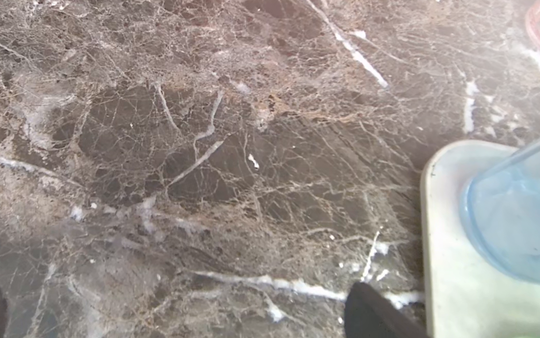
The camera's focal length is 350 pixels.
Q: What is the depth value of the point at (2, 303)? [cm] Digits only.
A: 8.6
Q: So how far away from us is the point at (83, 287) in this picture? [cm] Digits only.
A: 19.0
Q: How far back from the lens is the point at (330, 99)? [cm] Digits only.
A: 25.6
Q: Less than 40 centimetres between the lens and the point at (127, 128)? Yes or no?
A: yes
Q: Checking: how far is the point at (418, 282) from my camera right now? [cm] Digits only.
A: 23.8
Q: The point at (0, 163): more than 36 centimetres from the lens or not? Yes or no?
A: no
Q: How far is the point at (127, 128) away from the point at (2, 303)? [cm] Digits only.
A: 14.5
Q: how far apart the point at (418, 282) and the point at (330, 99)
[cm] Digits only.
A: 11.0
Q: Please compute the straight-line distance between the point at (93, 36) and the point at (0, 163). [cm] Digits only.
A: 10.6
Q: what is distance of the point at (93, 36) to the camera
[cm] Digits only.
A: 22.6
